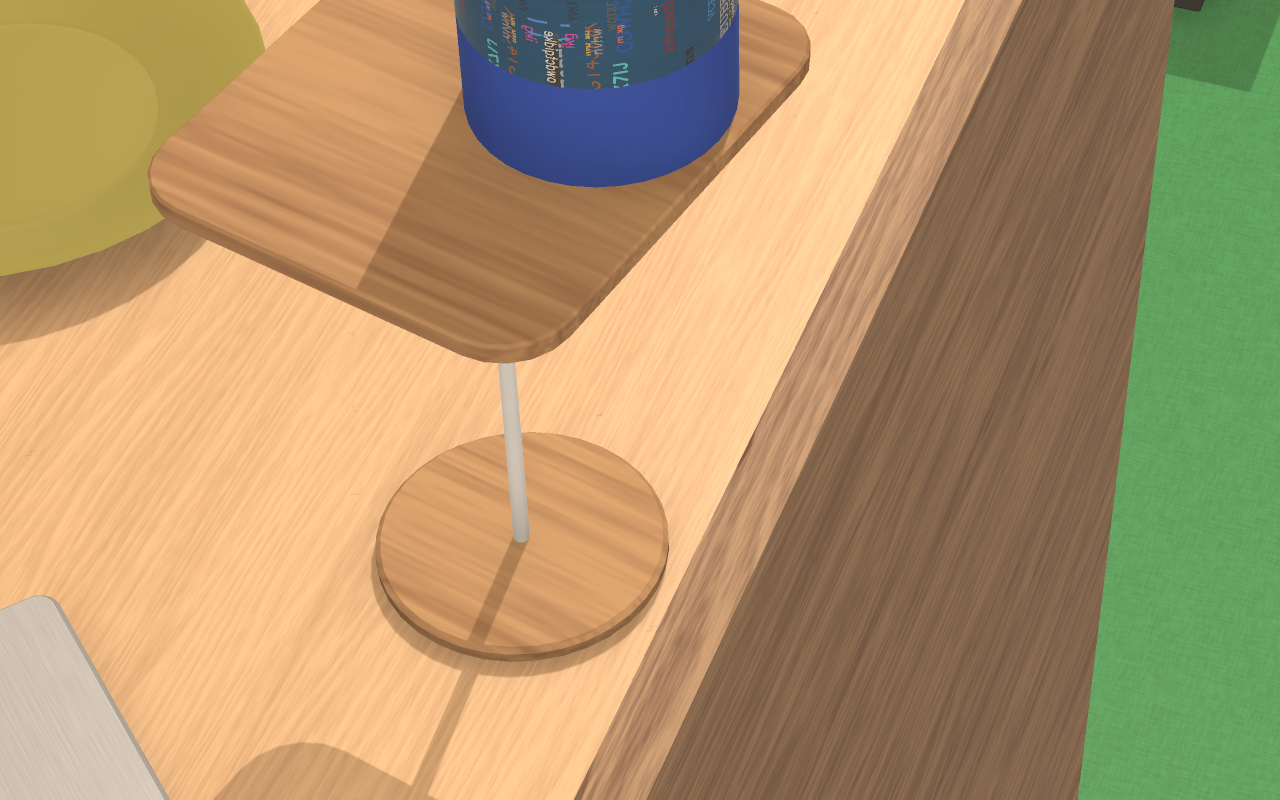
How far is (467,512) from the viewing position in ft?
3.80

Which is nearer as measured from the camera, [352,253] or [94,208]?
[352,253]

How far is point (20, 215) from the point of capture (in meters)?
1.28

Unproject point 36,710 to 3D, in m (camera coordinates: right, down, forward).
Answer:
(-0.211, 0.108, 1.096)

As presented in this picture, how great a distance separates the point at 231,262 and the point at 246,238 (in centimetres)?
31.1

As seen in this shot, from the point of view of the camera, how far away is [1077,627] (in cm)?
179.6

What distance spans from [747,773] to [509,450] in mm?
151

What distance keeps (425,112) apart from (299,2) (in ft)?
1.31

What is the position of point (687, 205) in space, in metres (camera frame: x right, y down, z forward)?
(0.015, -0.060, 0.971)

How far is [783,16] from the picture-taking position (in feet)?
3.36

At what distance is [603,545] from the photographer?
1146mm

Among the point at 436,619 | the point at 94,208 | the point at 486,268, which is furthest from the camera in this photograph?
the point at 94,208

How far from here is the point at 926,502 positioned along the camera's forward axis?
123.6 centimetres

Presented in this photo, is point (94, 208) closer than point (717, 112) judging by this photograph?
No

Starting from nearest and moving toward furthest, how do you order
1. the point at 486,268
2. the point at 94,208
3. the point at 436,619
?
the point at 486,268 → the point at 436,619 → the point at 94,208

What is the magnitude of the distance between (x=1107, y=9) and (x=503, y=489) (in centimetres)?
37.5

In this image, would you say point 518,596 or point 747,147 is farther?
point 747,147

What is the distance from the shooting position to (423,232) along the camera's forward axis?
0.96 meters

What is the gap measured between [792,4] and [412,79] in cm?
39.3

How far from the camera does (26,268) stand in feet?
4.05

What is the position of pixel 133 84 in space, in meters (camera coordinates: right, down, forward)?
(-0.216, -0.135, 1.337)

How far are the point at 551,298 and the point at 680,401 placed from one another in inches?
10.79

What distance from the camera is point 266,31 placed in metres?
1.36
